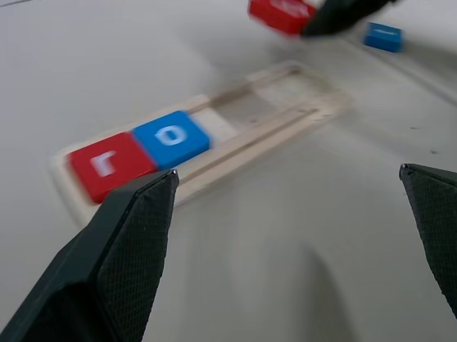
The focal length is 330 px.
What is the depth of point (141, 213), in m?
0.074
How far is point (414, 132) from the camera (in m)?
0.206
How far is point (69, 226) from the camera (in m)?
0.134
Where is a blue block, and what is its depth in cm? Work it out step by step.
Pixel: (383, 36)
Edges: (365, 32), (402, 42)
Size in the image = sqrt((402 - 365)^2 + (42 - 32)^2) = 38 px
Actual size: about 3.2 cm
Depth = focal length * actual size / size in the image = 330 * 3.2 / 38 = 27.8 cm
